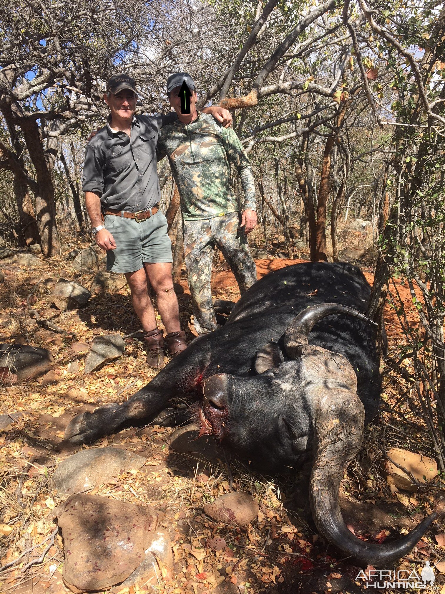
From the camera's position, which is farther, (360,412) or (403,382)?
(403,382)

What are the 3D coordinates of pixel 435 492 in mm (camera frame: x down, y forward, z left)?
(1265, 2699, -1375)

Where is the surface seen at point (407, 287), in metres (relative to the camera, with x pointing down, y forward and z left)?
(-0.14, 6.23, -2.75)

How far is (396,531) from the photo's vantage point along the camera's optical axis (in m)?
2.54

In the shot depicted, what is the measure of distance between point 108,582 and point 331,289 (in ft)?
9.88

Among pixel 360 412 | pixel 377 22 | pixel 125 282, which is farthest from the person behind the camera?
pixel 125 282

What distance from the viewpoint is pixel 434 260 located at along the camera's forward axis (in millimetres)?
2654

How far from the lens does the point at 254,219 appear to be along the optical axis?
166 inches

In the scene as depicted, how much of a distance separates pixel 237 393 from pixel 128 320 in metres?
2.86

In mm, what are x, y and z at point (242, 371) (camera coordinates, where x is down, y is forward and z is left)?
(566, 3178, -149)

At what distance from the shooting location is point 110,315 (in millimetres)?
5352

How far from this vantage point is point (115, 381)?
4.02 metres

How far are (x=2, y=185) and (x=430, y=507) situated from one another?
1216 centimetres

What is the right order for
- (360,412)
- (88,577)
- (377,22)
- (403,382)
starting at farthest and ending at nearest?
(403,382) > (377,22) > (360,412) > (88,577)

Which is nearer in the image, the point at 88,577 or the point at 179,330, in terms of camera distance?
the point at 88,577

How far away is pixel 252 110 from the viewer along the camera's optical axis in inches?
379

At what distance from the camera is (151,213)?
4160 mm

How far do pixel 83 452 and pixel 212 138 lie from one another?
3.03 m

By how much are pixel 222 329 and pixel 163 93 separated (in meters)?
4.38

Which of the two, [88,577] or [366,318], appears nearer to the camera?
[88,577]

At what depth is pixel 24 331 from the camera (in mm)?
4625

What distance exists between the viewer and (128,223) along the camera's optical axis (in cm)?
405

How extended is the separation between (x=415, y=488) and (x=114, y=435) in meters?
2.19
